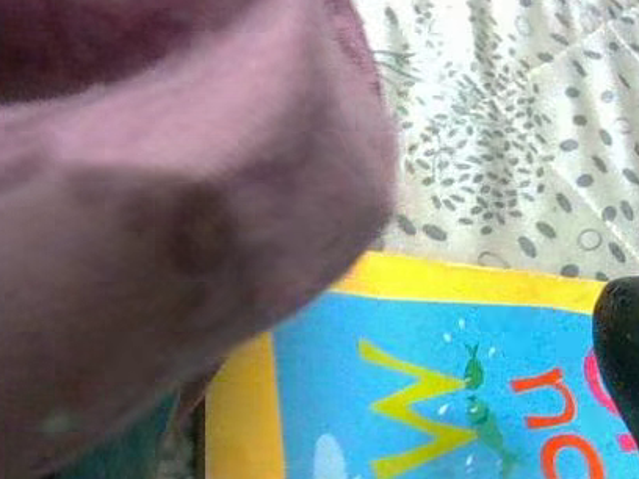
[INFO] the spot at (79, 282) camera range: 2.7 inches
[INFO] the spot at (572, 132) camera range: 8.9 inches
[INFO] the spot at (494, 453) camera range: 5.5 inches
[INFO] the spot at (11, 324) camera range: 2.5 inches
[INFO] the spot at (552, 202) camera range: 8.1 inches
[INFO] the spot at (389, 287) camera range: 6.0 inches
